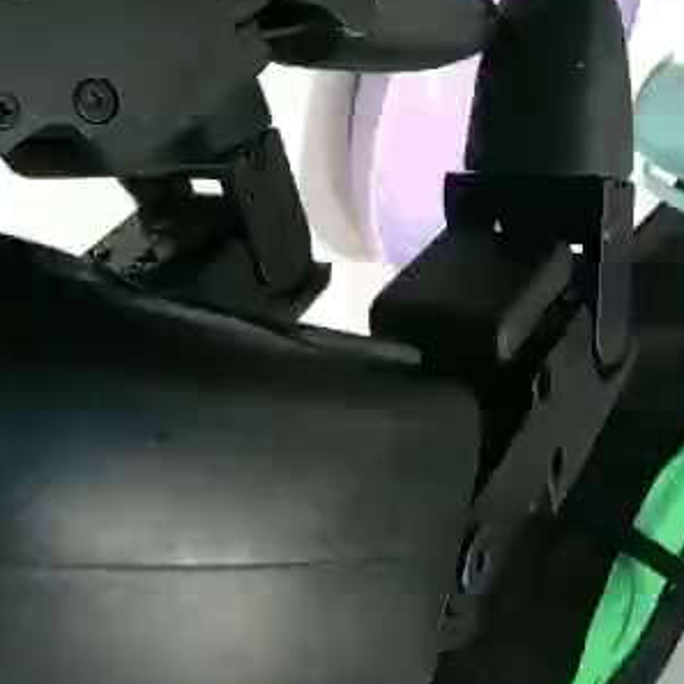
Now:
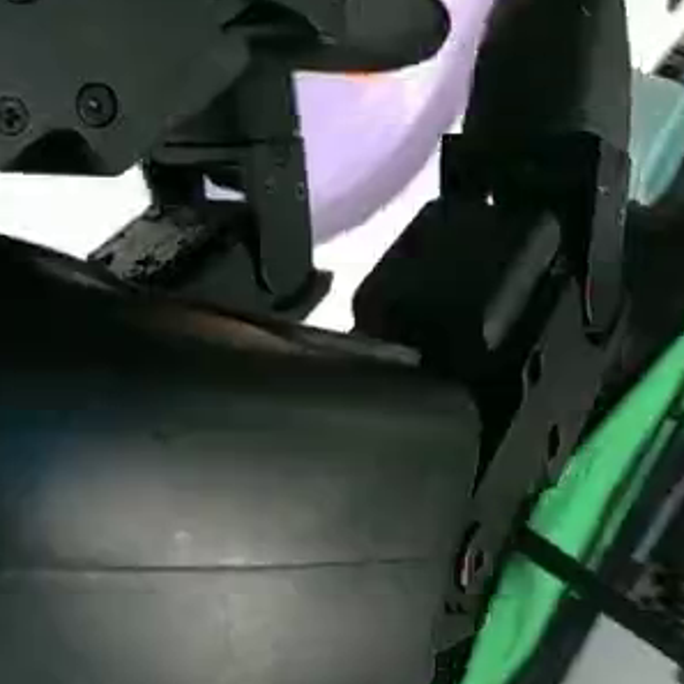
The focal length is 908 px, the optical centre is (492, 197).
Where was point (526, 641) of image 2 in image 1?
[631, 635]
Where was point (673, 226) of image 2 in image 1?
out of view
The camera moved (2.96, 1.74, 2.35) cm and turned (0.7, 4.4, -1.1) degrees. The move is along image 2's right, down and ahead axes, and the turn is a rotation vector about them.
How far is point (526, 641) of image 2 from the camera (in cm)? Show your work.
Match in image 1: (631, 635)
Lens distortion: small
Without the rotation = (631, 635) rotated by (-0.7, -4.4, 1.1) degrees = (552, 647)
Parallax in x = 552 - 526 = 26 px
Pixels from centre = 552 - 492 = 60 px
Depth = (focal length * move right - pixels from centre * move ahead) / parallax = (908 * 2.96 - 60 * 2.35) / 26 = (2687.68 - 141) / 26 = 2546.68 / 26 = 97.9 cm
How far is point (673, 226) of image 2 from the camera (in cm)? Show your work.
Match in image 1: out of view, so can't triangulate
Estimated depth: about 109.5 cm
